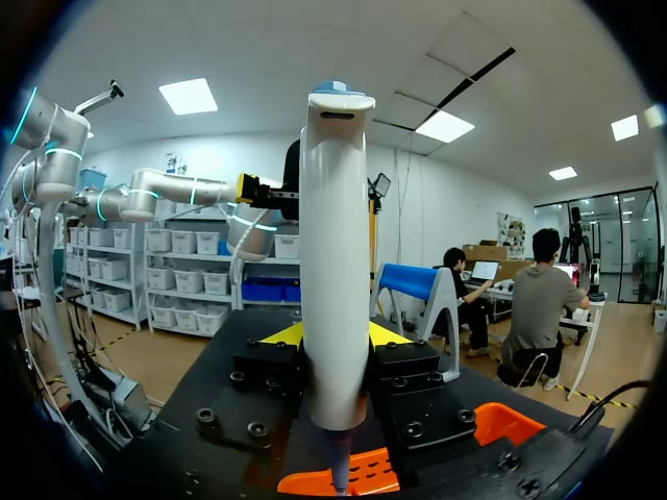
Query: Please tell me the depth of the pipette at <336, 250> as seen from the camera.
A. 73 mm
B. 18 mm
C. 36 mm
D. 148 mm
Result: A. 73 mm
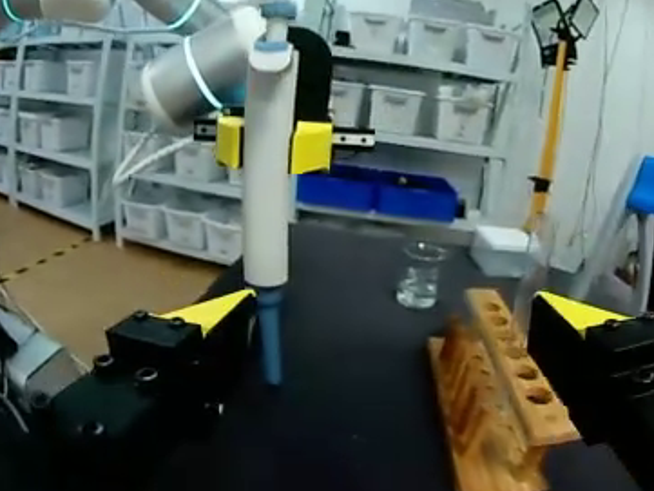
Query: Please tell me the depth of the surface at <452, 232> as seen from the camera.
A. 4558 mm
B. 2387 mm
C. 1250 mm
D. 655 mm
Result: B. 2387 mm
